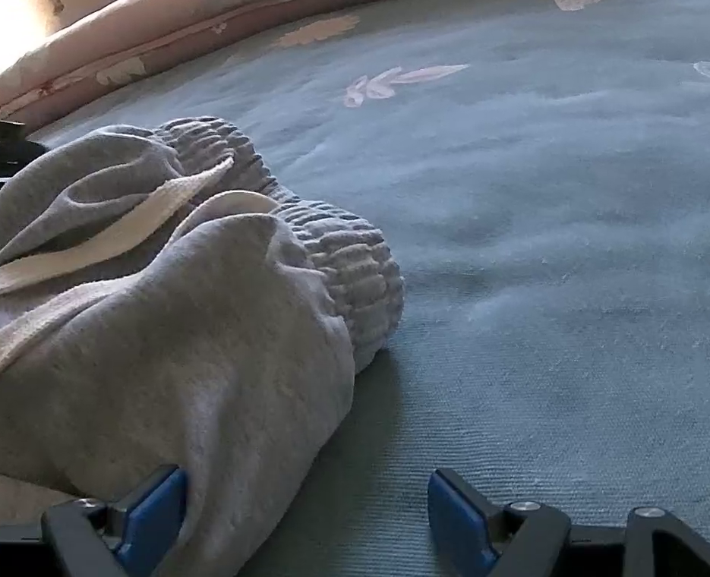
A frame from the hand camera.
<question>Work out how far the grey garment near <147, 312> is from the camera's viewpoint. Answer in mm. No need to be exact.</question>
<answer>Looks like 157 mm.</answer>
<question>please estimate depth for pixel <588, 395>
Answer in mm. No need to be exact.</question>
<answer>I'd estimate 161 mm.</answer>
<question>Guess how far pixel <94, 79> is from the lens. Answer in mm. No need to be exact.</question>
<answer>It's 1044 mm away.</answer>
